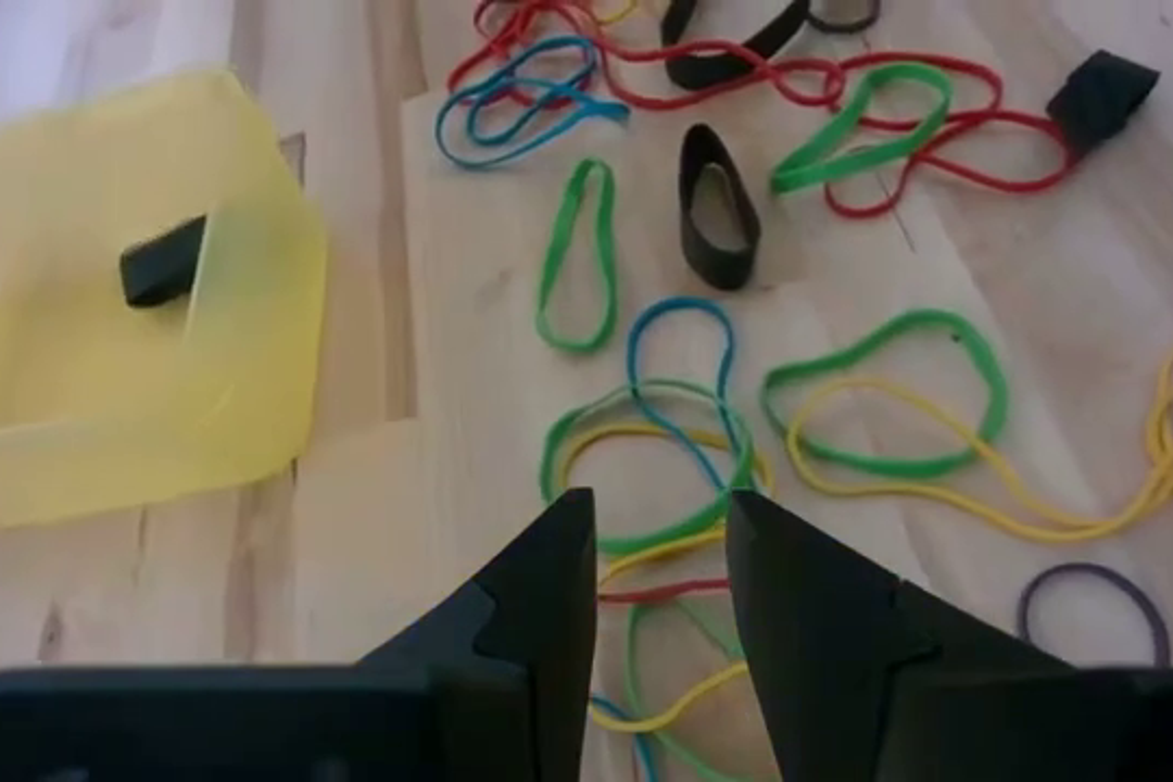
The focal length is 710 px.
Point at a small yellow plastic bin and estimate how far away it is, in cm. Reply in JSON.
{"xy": [198, 383], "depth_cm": 18.0}
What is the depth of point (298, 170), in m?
0.294
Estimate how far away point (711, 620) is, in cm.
18.1
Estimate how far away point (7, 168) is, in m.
0.245
